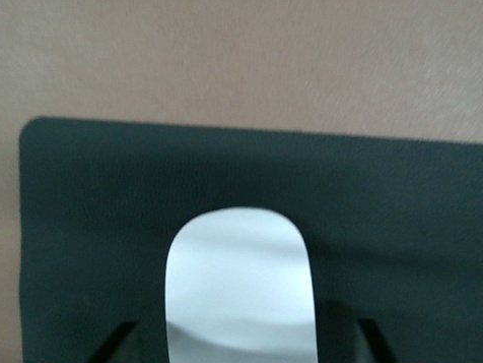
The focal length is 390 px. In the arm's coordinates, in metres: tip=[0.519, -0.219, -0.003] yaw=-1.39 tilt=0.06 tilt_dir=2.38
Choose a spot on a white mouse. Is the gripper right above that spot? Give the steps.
White mouse: pixel (242, 310)
Where the gripper would land: (250, 330)
Error right in the image ≈ -0.002 m
Error up in the image ≈ 0.011 m
Image right, in the arm's axes = (cos(yaw), sin(yaw)) = (cos(-1.39), sin(-1.39)) = (0.180, -0.984)
Image up, in the arm's axes = (-sin(yaw), cos(yaw)) = (0.984, 0.180)
Move = error right × image right + error up × image up = -0.002 × (0.180, -0.984) + 0.011 × (0.984, 0.180) = (0.010, 0.004) m
New position = tip + move = (0.519, -0.219) + (0.010, 0.004) = (0.529, -0.215) m
Length of the move = √(0.010² + 0.004²) = 0.011 m
Lined up (within 0.02 m)? 0.011 < 0.02, so yes
